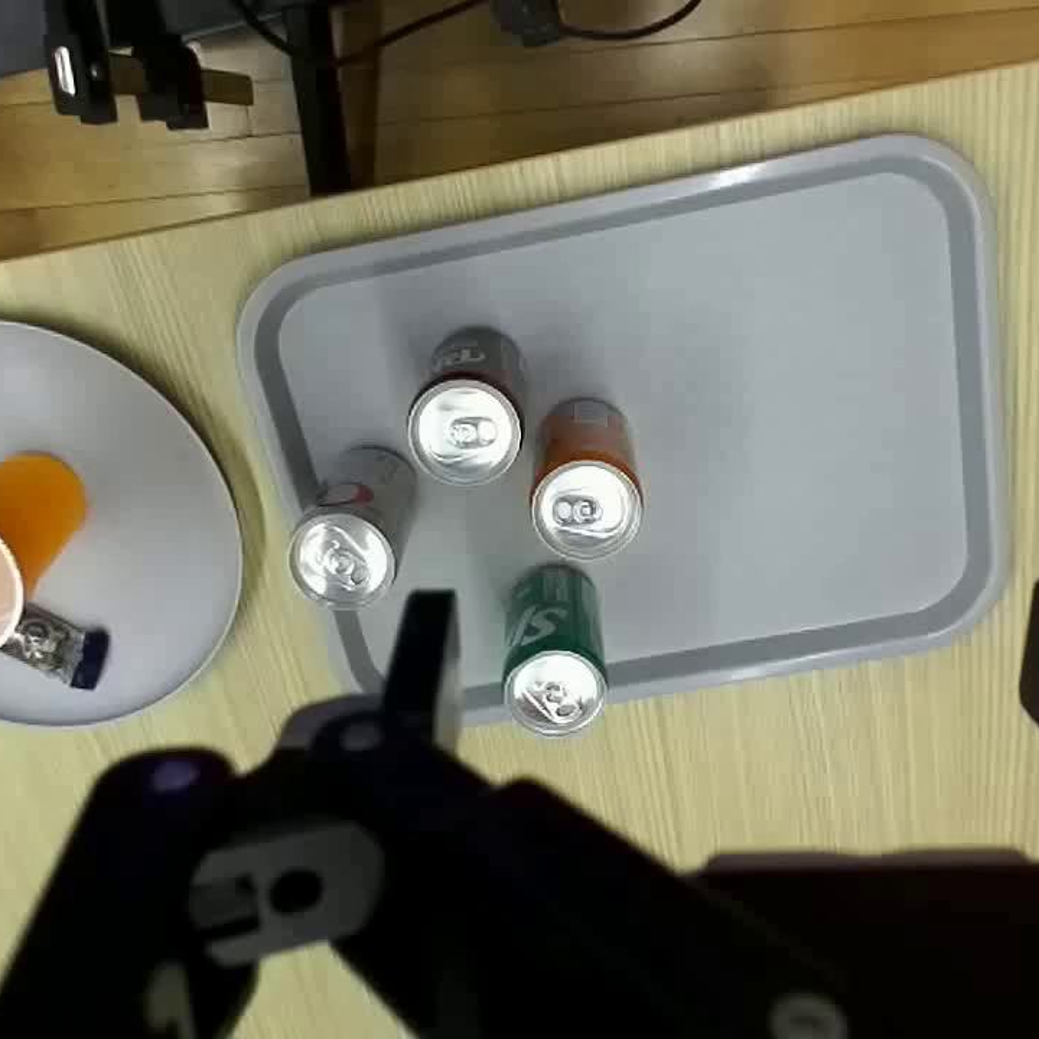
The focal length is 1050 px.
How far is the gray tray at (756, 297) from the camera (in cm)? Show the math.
Real size ~ 30.3 cm
Opposite edges: (596, 196), (693, 686)
Size in pixels = sqrt((693 - 596)**2 + (686 - 196)**2) = 500 px
Depth = focal length * real size / size in pixels = 1050 * 30.3 / 500 = 63.6 cm
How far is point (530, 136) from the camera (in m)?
1.251
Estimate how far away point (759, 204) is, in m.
0.561
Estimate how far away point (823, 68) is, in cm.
122.0
